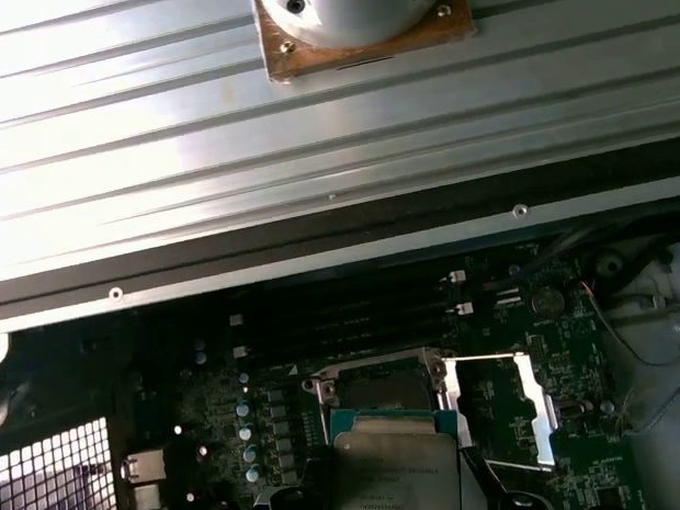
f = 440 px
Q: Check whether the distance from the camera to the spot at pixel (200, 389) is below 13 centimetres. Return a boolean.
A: false
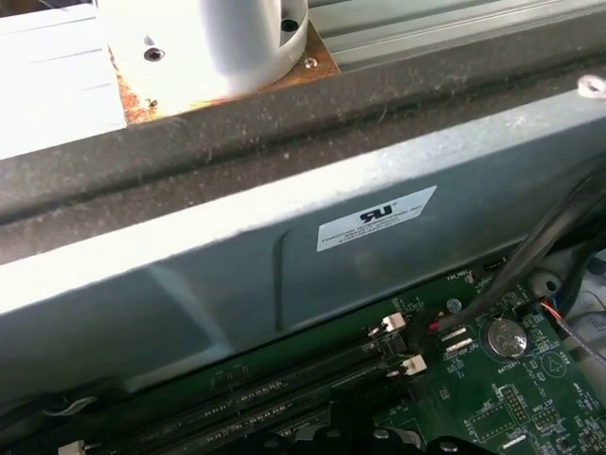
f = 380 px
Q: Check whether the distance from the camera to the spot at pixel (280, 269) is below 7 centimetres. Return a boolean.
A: false
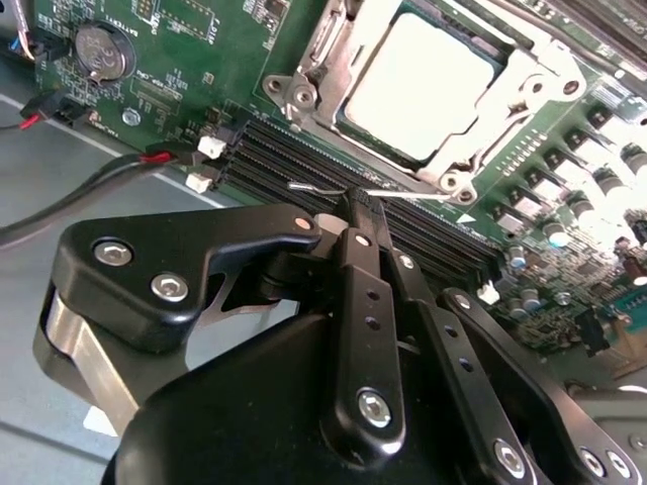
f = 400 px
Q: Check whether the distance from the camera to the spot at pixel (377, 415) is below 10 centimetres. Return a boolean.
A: true
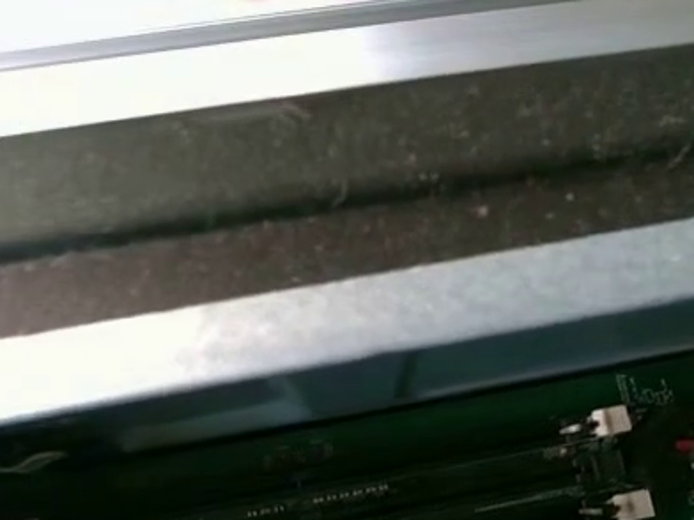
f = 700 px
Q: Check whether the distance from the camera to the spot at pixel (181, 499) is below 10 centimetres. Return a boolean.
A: false
